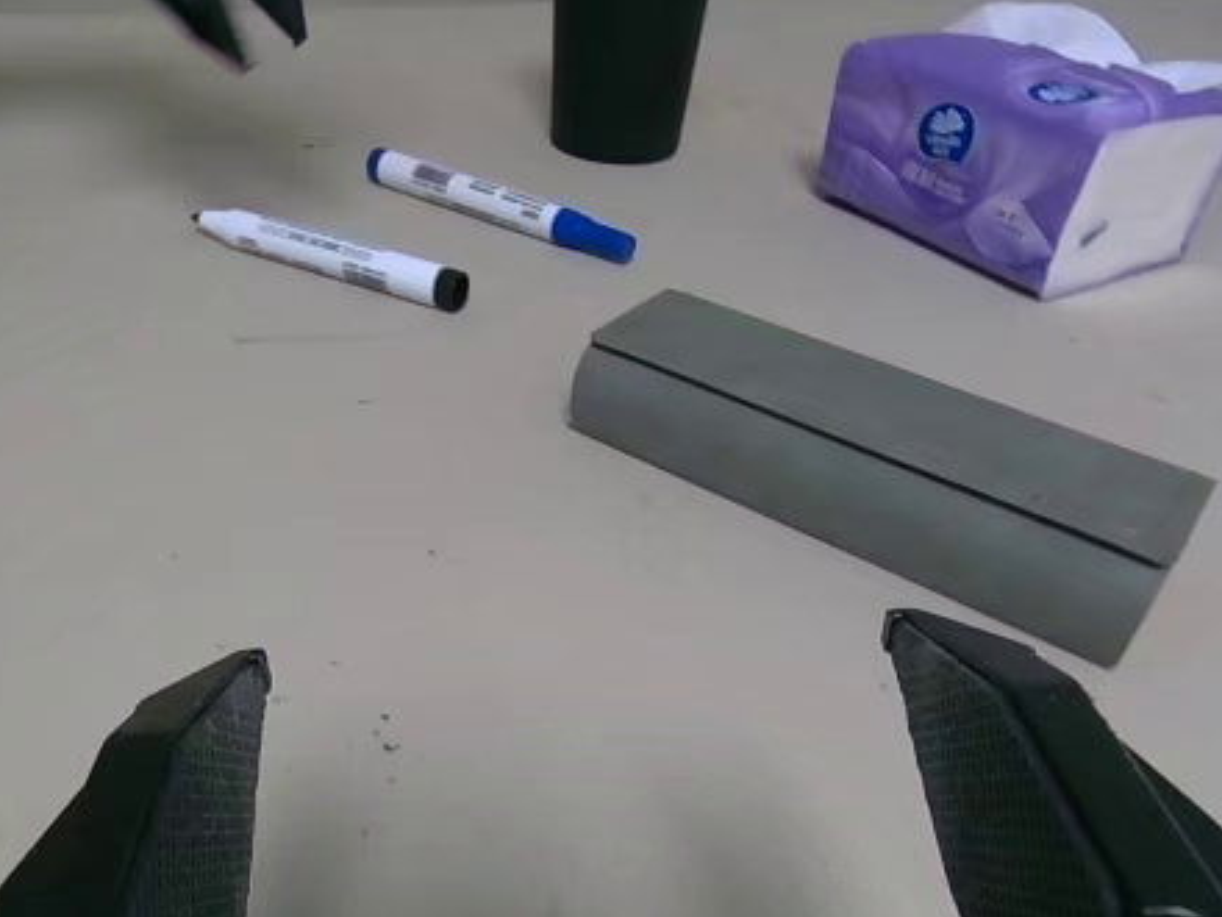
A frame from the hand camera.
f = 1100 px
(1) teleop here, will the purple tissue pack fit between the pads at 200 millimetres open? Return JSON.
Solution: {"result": true}
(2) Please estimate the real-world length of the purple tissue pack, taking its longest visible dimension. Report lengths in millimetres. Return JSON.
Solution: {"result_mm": 146}
